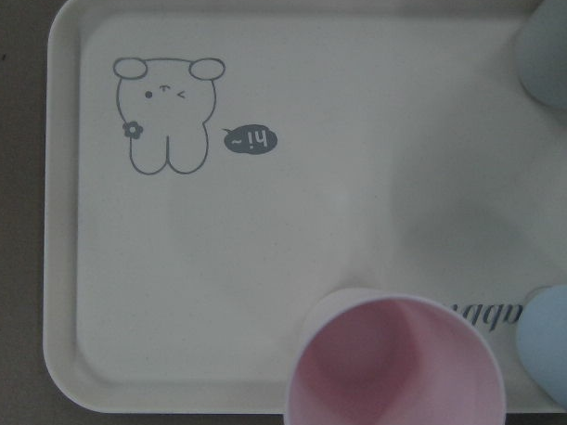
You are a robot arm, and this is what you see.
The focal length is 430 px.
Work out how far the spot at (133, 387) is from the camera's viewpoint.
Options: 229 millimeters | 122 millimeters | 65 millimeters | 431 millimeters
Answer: 229 millimeters
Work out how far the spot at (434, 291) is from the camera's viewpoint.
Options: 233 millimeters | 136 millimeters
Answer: 233 millimeters
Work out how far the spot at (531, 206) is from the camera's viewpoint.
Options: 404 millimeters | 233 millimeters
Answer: 233 millimeters
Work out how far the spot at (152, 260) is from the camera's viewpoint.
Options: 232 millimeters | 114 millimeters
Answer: 232 millimeters
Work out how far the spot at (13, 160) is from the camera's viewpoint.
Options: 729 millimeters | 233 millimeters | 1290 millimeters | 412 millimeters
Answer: 233 millimeters
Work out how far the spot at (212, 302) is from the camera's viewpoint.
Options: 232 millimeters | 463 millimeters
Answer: 232 millimeters
